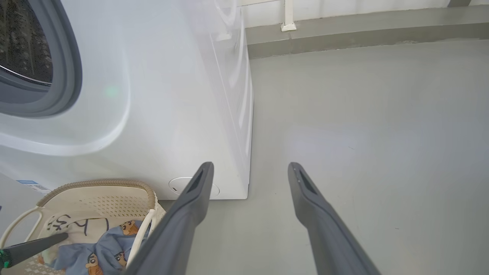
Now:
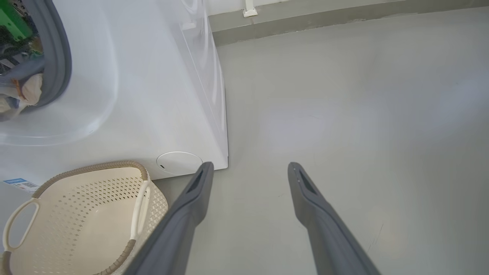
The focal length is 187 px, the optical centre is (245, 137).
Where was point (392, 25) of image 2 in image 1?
[451, 51]
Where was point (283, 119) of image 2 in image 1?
[316, 149]
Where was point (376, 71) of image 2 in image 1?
[432, 103]
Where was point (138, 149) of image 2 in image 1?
[149, 171]
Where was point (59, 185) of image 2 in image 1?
[66, 195]
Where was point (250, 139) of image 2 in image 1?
[276, 168]
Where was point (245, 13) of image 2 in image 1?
[283, 28]
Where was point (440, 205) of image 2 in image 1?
out of view
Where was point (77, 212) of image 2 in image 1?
[81, 225]
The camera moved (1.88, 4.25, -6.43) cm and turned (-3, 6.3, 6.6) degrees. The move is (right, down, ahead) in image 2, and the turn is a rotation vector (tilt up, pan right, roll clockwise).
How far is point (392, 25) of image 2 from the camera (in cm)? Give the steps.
Same point in image 1: (451, 51)
Lens distortion: too large to triangulate
Depth ≈ 83.8 cm
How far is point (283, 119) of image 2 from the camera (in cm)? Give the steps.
Same point in image 1: (316, 149)
Lens distortion: small
With the camera's turn undone = (316, 149) rotated by (3, -6.3, -6.6) degrees = (294, 132)
Disparity in y = 132 − 119 = 13 px
Pixels from centre = 132 − 137 = -5 px
Depth = (focal length × move down − pixels from centre × move ahead) / disparity = (187 × 4.25 − (-5) × (-6.43)) / 13 = (794.75 − 32.15) / 13 = 762.6 / 13 = 58.7 cm
